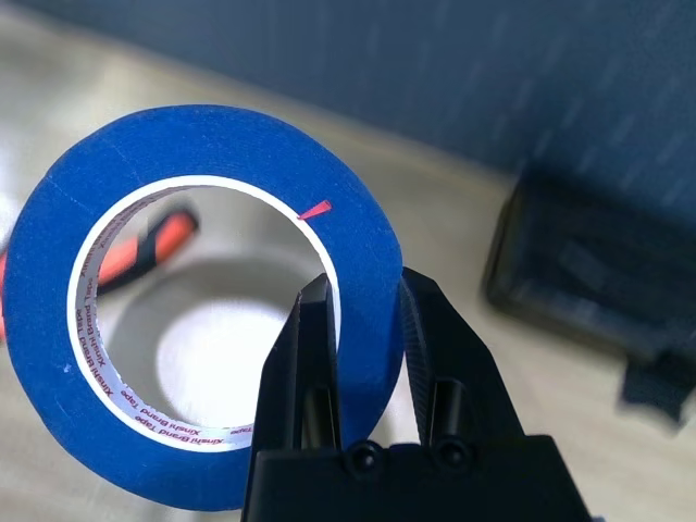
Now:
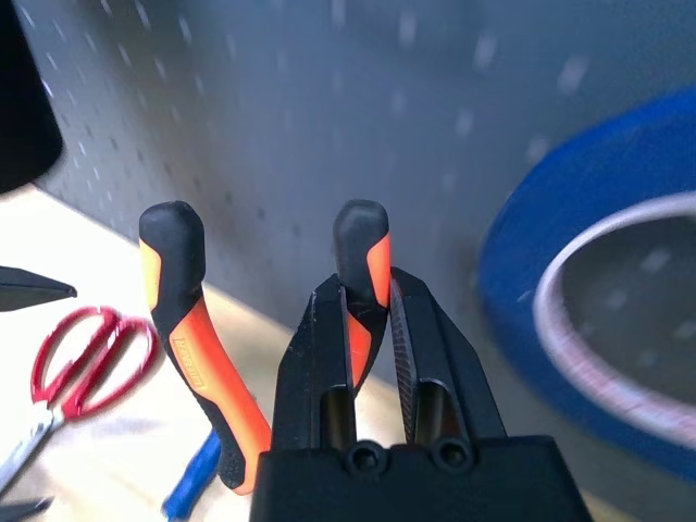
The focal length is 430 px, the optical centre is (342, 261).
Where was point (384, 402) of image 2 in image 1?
[179, 75]
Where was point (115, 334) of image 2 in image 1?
out of view
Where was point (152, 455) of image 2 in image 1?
out of view
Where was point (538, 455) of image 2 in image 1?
on the gripper
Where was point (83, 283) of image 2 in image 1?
out of view
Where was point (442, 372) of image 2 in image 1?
on the gripper
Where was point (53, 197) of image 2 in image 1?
out of view
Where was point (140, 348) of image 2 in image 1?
out of view
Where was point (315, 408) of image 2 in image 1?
on the gripper
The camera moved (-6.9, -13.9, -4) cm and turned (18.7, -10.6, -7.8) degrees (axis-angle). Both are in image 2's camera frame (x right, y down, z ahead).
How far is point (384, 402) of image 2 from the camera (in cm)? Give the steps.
Match in image 1: (179, 75)
Lens distortion: small
With the camera's turn undone = (179, 75) rotated by (-18.7, 10.6, 7.8) degrees = (289, 218)
Parallax in y = 218 - 402 = -184 px
Pixels from centre = 218 - 261 = -43 px
Depth = (focal length * move down - pixels from centre * move ahead) / parallax = (430 * (-13.9) - (-43) * (-4)) / (-184) = (-5977 - 172) / (-184) = -6149 / (-184) = 33.4 cm
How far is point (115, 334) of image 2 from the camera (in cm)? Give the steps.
Match in image 1: out of view, so can't triangulate
Depth: about 34.2 cm
